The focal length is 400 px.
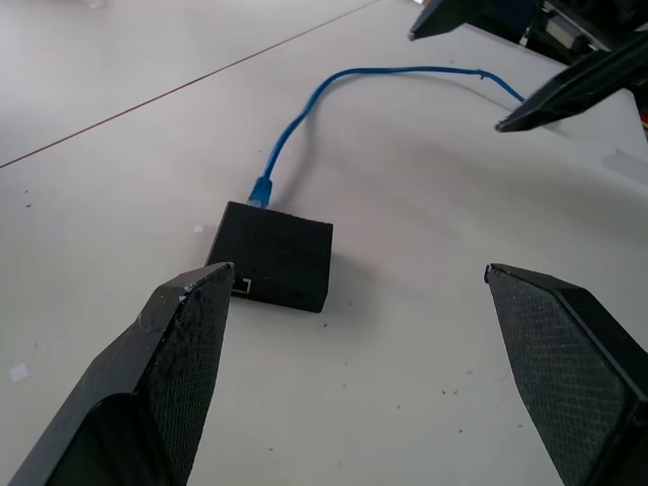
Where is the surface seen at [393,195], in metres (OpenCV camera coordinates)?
(0.044, -0.031, 0.255)

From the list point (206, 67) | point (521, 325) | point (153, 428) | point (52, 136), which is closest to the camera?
point (153, 428)

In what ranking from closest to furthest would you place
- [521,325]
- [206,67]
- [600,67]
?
[521,325] → [600,67] → [206,67]

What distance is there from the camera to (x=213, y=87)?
1.008 ft

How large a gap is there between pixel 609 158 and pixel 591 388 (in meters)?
0.386

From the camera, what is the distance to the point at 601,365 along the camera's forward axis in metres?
0.062

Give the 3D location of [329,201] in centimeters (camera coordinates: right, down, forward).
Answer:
(0.3, -2.5, 23.9)

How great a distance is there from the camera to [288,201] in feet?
0.761

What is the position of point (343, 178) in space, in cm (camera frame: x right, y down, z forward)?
(1.2, -4.2, 25.7)

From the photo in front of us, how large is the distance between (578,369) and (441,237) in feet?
0.572

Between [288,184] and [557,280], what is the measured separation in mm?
180

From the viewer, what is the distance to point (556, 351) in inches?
2.84

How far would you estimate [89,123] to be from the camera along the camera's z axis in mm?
249

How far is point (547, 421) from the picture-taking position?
0.244ft

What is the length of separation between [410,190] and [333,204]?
0.057 m

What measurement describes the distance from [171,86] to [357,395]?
0.854ft

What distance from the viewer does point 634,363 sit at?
60 millimetres

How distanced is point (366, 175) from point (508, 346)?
0.615ft

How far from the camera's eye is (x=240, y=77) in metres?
0.325

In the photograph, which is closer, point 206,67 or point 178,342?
point 178,342

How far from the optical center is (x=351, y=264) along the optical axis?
0.207 m

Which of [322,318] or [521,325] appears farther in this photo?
[322,318]

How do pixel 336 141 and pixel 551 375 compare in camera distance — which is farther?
pixel 336 141
